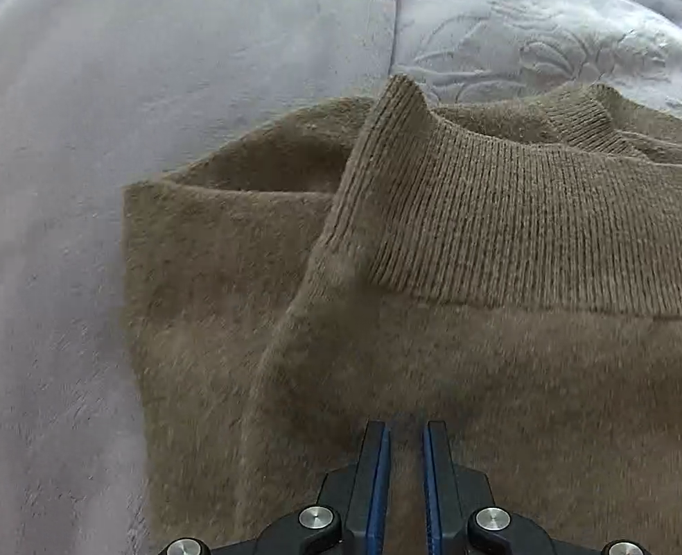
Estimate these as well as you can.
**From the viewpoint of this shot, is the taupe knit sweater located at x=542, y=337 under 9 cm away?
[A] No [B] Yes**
A

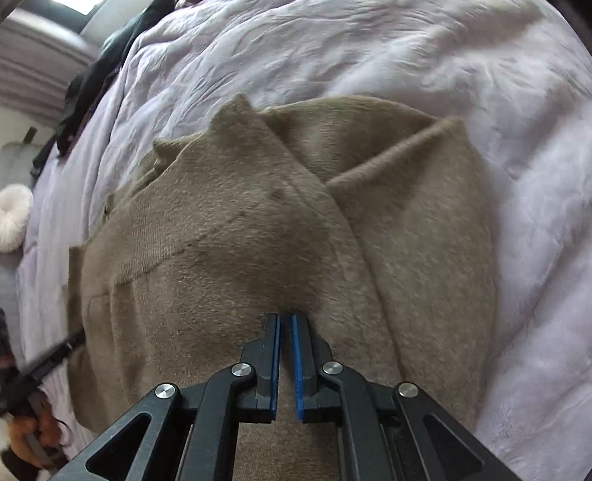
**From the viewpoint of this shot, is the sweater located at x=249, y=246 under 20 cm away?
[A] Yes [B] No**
A

